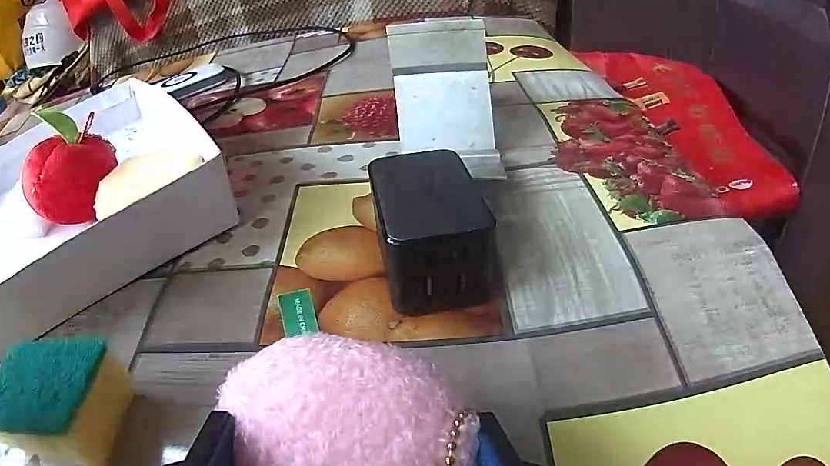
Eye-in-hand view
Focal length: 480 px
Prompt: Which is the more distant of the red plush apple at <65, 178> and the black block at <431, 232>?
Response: The red plush apple lies farther out.

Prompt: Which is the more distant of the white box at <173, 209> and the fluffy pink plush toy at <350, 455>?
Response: The white box lies farther out.

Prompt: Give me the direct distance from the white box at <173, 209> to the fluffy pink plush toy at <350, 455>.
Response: Just about 16.0 cm.

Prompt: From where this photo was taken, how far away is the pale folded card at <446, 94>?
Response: It's roughly 25.0 cm from the lens.

